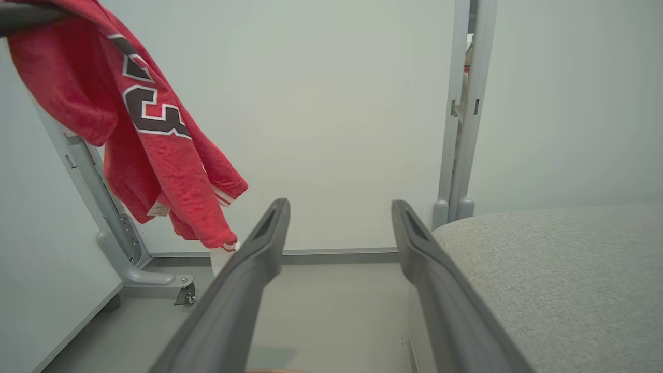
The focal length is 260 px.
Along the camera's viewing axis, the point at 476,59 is 0.559 m out.
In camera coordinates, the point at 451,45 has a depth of 0.551 m.
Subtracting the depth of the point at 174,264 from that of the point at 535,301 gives -0.674 m.
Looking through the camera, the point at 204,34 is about 0.564 m away.
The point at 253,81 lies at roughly 0.611 m from the camera.
